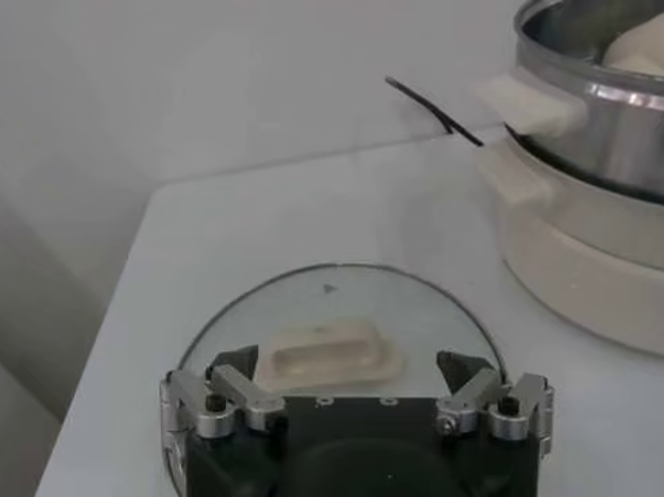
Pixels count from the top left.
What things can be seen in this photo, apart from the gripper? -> A glass lid with a cream handle, a cream electric pot with a metal section on top, and a dark cord-like object are on a white table.
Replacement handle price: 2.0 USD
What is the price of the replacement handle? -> 2.0 USD
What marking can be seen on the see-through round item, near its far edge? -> There is a small dark mark shaped roughly like a triangle.
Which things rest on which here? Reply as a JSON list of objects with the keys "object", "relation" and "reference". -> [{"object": "glass lid", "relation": "on", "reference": "white table"}, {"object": "cream pot base", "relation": "on", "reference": "white table"}, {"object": "metal pot section", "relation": "on", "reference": "cream pot base"}]
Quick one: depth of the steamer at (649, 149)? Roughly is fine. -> Roughly 27 cm from the viewpoint.
